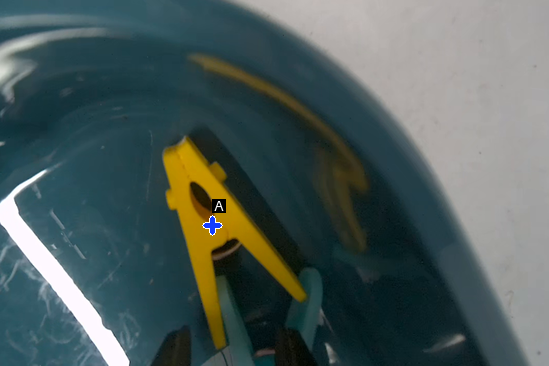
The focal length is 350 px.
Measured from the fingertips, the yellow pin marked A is 3.2 centimeters away.
